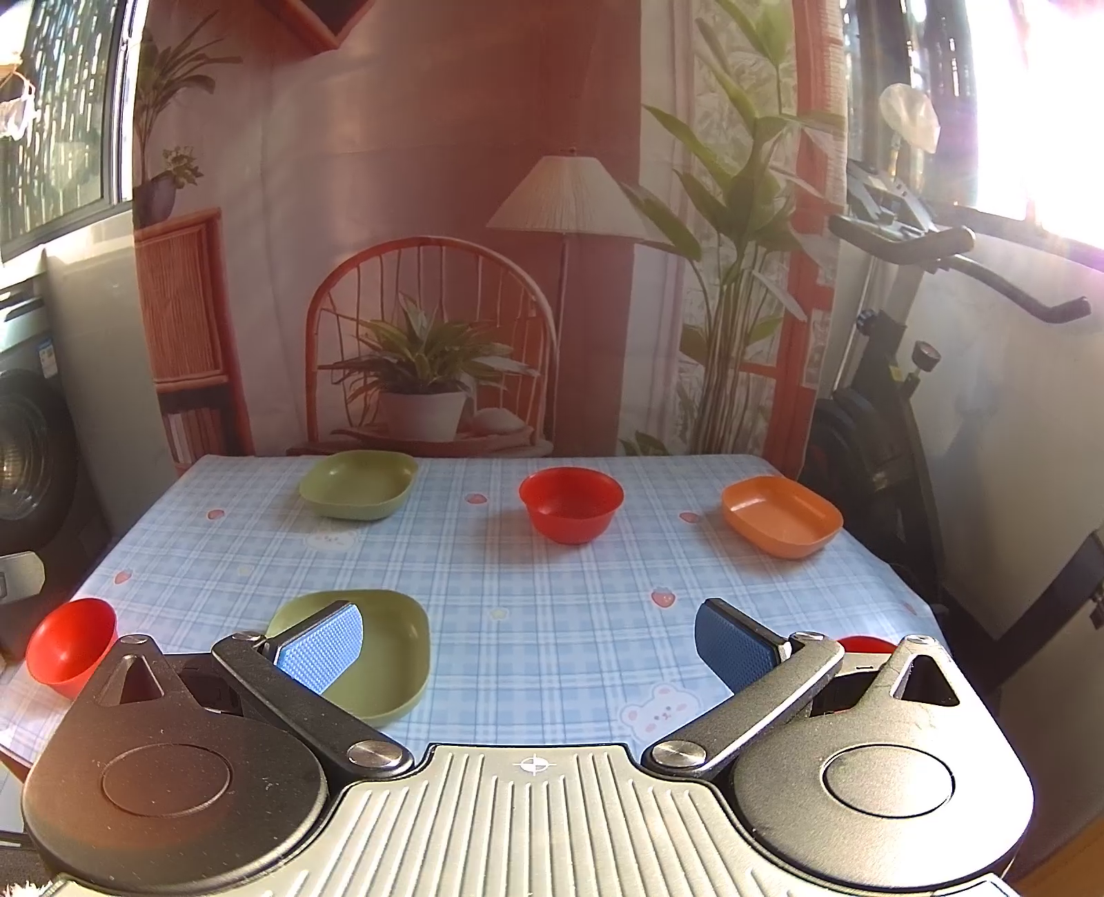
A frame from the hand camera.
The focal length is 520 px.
**Hey, how wide's the round red bowl at x=588, y=499 in centimetres?**
11.3

**Estimate how far the round red bowl at x=588, y=499 lies from the exercise bike at x=864, y=456 in the physical scene. Report lengths in centimetres.**
65.4

**Which lies at the greater depth: the exercise bike at x=864, y=456 or the round red bowl at x=588, y=499?**
exercise bike

